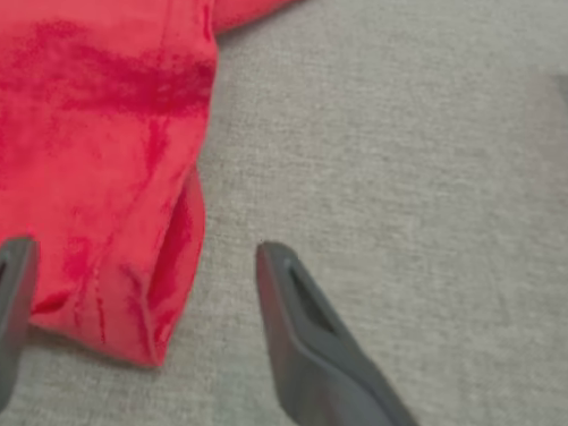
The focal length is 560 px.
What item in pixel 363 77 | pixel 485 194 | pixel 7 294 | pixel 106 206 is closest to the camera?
pixel 7 294

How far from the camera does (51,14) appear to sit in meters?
0.152

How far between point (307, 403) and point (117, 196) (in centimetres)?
8.0

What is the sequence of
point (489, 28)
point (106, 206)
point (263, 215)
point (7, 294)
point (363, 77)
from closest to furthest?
1. point (7, 294)
2. point (106, 206)
3. point (263, 215)
4. point (363, 77)
5. point (489, 28)

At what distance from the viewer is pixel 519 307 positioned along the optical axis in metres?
0.153

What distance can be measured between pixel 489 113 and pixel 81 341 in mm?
160

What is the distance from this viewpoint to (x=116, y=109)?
0.512 ft

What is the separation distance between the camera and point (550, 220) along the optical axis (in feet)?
0.586

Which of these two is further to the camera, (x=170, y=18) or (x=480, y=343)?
(x=170, y=18)

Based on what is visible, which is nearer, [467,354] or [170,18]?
[467,354]

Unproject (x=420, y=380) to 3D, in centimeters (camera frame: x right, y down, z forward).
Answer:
(2.9, 3.7, 13.4)

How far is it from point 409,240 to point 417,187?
23mm

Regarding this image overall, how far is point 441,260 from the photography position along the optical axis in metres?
0.159

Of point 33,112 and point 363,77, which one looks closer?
point 33,112

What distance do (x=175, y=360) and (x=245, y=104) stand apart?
9.9 centimetres

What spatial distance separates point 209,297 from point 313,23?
0.150 metres

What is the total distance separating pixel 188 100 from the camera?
0.161m

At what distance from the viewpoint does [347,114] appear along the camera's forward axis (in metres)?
0.198

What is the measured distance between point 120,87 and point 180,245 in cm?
5.3

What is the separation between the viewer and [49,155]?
0.475 ft

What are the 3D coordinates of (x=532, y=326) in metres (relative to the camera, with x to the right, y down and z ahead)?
(0.058, 0.028, 0.150)

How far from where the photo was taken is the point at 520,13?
28.4 cm

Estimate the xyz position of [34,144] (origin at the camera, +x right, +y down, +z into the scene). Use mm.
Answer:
(-68, -19, 144)
